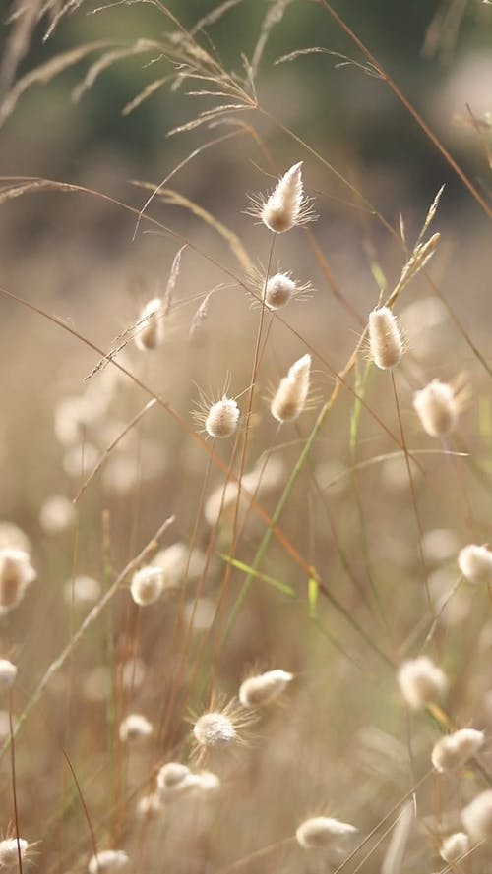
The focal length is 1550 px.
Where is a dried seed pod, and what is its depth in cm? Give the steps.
Pixel: (284, 203)
Edges: (269, 229), (301, 161)
Span in pixels = √((301 - 269)² + (229 - 161)²) = 75 px
True span ≈ 2.9 cm
Depth = focal length · true span / span in pixels = 1550 · 2.9 / 75 = 59.9 cm
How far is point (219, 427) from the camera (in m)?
0.605
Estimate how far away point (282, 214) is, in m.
0.598
